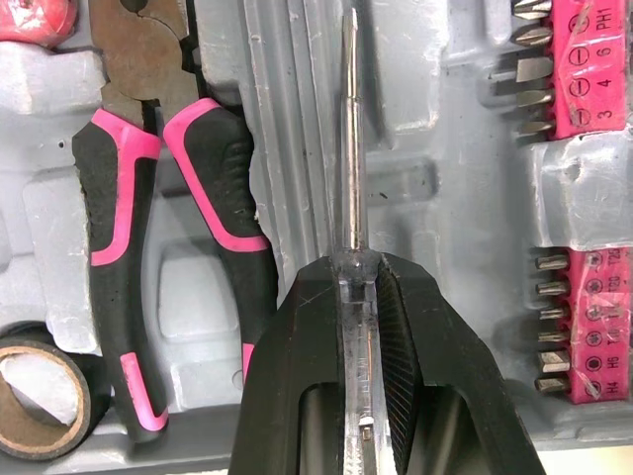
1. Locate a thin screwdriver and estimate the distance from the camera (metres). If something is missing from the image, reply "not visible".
<351, 140>, 0.102 meters
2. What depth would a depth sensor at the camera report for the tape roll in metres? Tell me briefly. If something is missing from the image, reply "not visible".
Estimated at 0.116 meters.
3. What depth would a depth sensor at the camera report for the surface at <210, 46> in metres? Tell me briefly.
0.104 meters or so.
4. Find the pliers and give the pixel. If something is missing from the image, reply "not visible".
<213, 183>
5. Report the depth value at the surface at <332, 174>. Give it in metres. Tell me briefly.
Maybe 0.105 meters.
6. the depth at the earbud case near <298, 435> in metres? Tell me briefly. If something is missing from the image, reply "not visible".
not visible
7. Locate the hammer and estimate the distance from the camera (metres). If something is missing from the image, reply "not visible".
not visible
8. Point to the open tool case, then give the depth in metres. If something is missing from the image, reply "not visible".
<434, 198>, 0.114 meters
